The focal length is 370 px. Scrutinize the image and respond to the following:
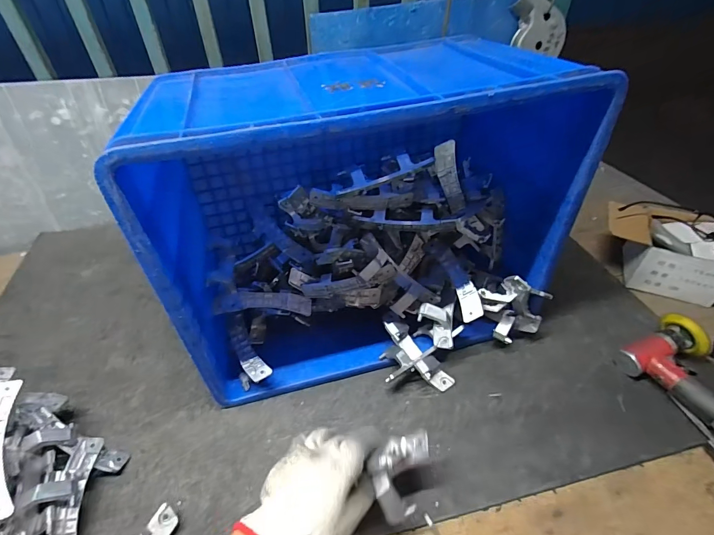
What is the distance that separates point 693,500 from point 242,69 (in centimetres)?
79.4

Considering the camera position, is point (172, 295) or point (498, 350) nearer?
point (172, 295)

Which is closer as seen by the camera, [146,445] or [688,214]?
[146,445]

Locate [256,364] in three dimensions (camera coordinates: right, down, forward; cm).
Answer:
(-14.9, 14.4, 54.4)

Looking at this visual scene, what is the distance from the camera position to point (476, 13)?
881 mm

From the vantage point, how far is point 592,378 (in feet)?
1.969

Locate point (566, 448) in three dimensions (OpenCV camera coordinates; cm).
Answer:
(27.7, 24.0, 50.6)

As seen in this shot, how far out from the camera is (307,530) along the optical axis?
331 millimetres

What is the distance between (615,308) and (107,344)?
917 mm

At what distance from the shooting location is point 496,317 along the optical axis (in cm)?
63.1

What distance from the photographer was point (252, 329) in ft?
2.078

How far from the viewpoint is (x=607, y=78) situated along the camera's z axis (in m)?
0.390

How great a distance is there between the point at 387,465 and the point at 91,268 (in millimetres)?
812

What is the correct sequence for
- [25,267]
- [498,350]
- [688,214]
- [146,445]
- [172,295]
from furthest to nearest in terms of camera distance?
[25,267] > [688,214] > [498,350] > [146,445] > [172,295]

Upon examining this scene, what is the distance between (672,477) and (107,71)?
1.194 m

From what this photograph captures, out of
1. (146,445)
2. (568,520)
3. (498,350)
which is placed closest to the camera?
(568,520)

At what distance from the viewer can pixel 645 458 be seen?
19.34 inches

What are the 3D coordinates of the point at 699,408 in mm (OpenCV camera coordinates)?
(458, 190, 521)

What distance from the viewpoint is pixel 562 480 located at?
473 millimetres

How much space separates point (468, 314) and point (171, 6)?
0.956 m

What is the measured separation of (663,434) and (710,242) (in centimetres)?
37.7

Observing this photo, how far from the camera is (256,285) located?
60.3 cm

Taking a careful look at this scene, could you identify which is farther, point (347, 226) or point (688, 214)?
point (688, 214)
